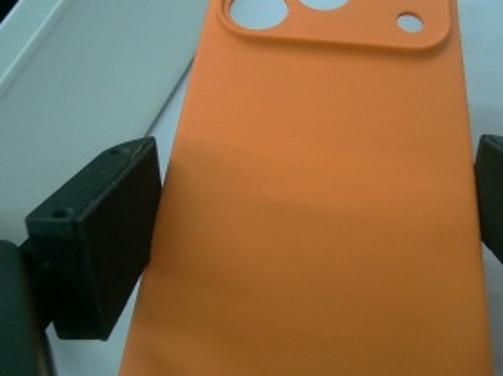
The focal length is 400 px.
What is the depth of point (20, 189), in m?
0.231
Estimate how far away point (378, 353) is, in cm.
7.8
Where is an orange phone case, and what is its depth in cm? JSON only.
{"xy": [313, 280], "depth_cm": 8.3}
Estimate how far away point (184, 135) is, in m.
0.092
